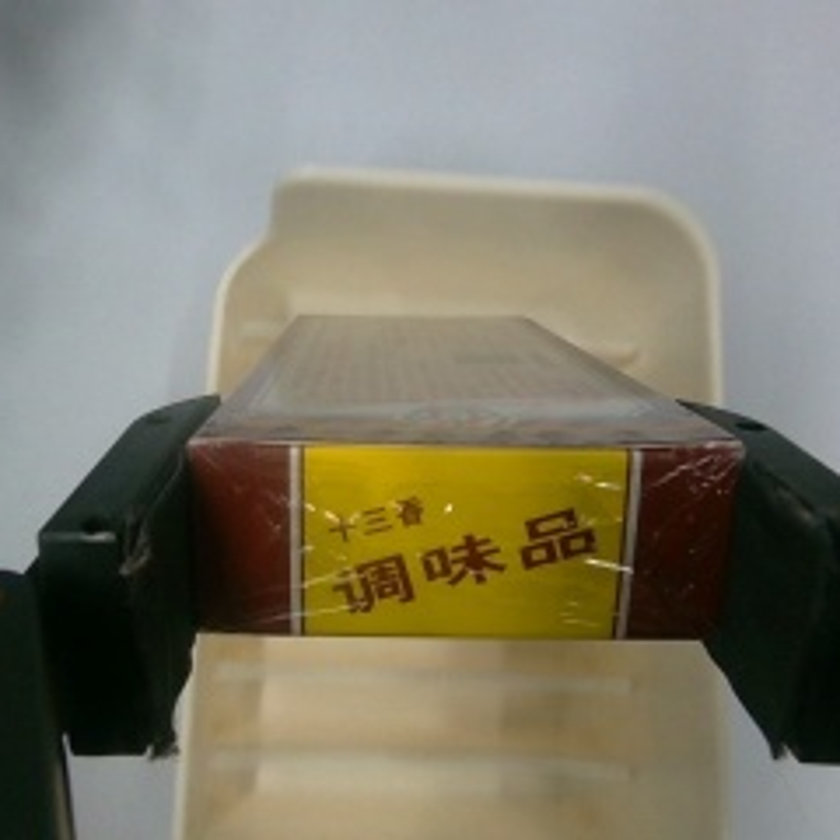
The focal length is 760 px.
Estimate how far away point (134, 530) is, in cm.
7.0
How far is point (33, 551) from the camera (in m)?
0.280
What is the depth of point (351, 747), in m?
0.226
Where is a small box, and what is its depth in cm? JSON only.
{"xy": [456, 484], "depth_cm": 7.9}
